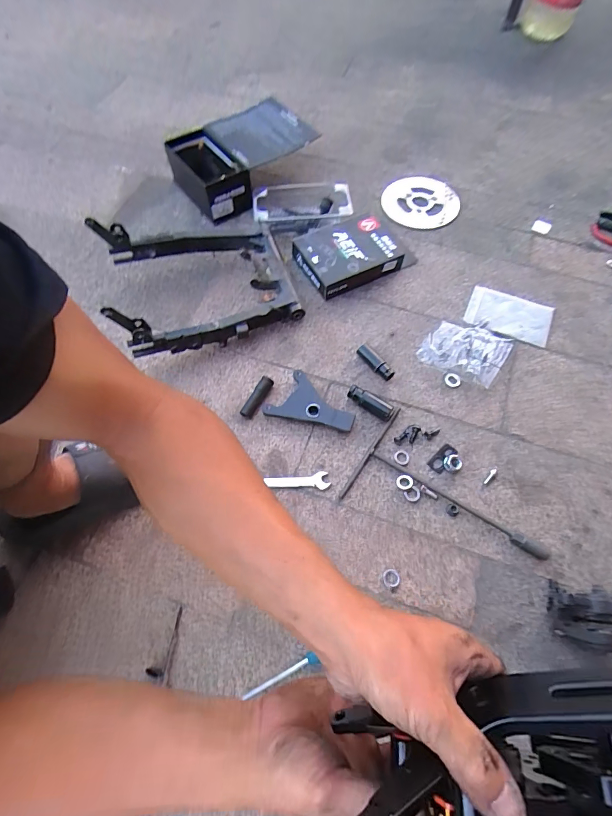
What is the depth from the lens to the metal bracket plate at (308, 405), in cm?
62.4
